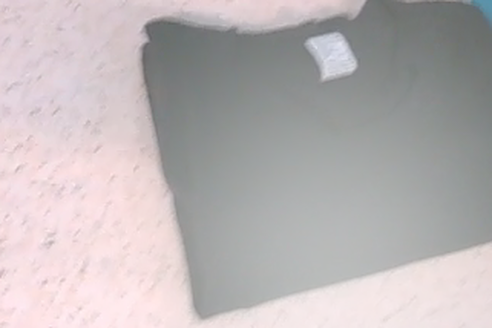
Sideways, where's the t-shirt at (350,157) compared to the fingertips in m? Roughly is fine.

0.05 m right

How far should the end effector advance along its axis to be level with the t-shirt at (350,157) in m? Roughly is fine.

0.22 m

